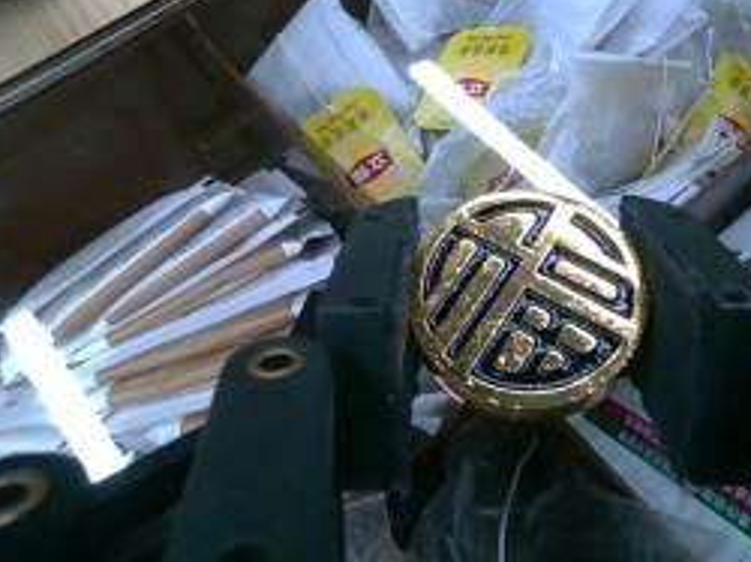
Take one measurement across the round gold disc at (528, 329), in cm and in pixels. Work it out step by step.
True span ≈ 3.2 cm
Edges: (528, 190), (528, 416)
Span in the image = 416 − 190 = 226 px
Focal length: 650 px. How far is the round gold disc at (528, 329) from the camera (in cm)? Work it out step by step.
Depth = focal length × true span / span in the image = 650 × 3.2 / 226 = 9.2 cm
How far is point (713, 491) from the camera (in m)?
0.12
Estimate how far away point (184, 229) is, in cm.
16.1
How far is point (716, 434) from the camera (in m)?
0.08
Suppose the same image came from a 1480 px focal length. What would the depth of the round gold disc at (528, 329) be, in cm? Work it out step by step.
Depth = focal length × true span / span in the image = 1480 × 3.2 / 226 = 21.0 cm
